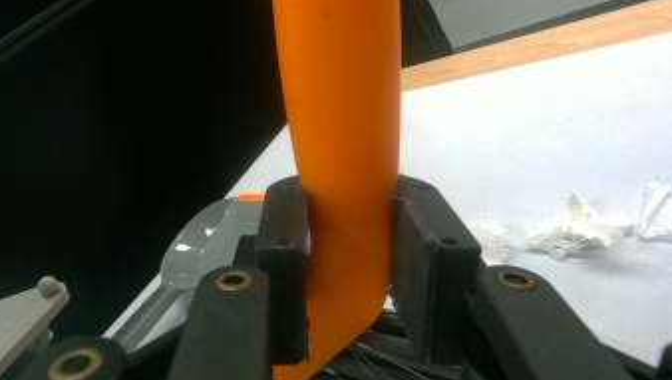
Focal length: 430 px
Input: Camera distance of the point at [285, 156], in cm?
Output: 56.4
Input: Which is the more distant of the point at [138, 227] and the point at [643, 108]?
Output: point at [138, 227]
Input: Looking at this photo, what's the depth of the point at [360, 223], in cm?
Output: 9.5
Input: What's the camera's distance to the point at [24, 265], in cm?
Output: 72.8
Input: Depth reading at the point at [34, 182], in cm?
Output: 73.9
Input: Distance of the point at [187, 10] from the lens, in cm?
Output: 94.4
